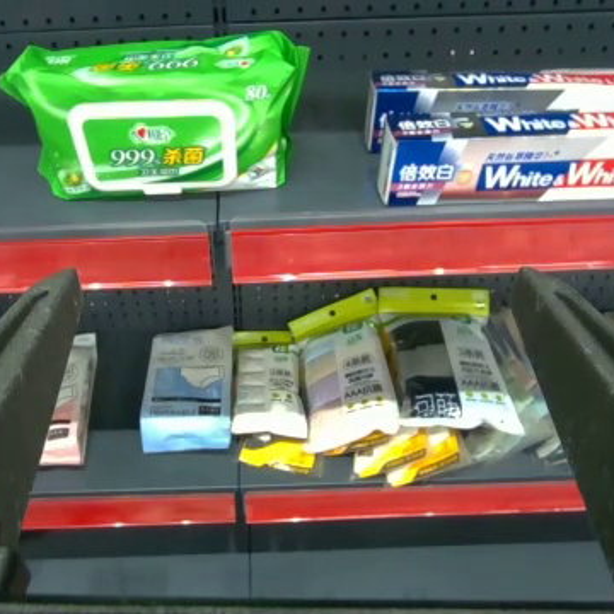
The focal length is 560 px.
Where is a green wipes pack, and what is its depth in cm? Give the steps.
Location: (162, 113)
Edges: (37, 124), (294, 108)
Apparent size = √((294 − 37)² + (124 − 108)²) = 257 px
Physical size ≈ 18.4 cm
Depth = focal length × physical size / apparent size = 560 × 18.4 / 257 = 40.1 cm
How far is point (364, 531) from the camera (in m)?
1.011
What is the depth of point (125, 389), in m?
0.846
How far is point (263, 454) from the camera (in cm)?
75.3
